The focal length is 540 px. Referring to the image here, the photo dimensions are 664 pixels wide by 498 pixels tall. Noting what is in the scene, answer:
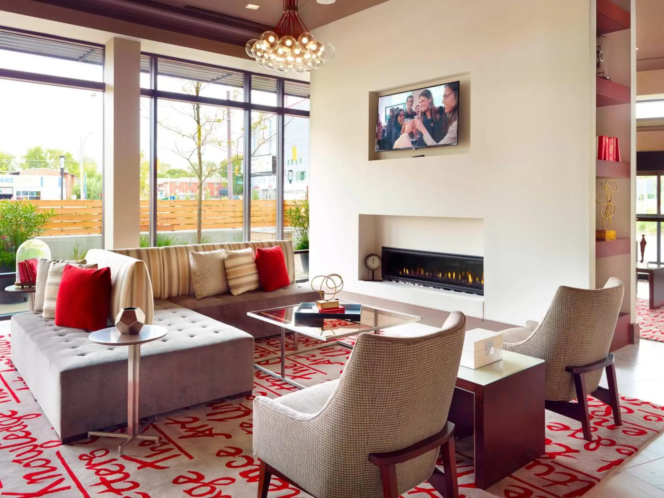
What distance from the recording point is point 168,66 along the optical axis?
6.77 meters

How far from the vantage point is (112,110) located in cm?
605

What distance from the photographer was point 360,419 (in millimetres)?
1827

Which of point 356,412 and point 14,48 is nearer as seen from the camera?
point 356,412

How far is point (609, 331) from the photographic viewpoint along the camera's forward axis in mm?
3005

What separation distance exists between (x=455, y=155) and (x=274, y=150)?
10.6ft

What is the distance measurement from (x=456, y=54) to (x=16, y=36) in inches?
182

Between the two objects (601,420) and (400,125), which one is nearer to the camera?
(601,420)

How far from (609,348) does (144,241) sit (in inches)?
204

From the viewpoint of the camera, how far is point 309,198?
7.81 metres

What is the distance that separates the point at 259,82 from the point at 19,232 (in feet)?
12.1

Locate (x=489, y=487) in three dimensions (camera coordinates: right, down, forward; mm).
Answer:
(730, 1105, 2489)

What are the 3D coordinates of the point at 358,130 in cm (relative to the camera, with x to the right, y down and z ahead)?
(31, -142, 644)

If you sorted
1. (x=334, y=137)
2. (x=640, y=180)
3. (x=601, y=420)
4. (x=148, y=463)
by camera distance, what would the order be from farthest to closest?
(x=640, y=180)
(x=334, y=137)
(x=601, y=420)
(x=148, y=463)

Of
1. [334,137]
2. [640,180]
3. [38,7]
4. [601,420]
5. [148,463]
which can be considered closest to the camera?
[148,463]

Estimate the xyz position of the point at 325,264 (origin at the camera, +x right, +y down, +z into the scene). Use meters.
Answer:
(-0.08, 0.21, 7.02)

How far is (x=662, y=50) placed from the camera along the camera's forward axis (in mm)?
7512

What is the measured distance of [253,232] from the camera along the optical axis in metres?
7.67

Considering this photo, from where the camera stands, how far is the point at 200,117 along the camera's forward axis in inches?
277

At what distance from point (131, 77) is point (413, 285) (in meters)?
4.01

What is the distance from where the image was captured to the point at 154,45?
629 centimetres

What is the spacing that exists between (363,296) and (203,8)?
384 centimetres

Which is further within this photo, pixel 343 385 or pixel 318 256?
pixel 318 256
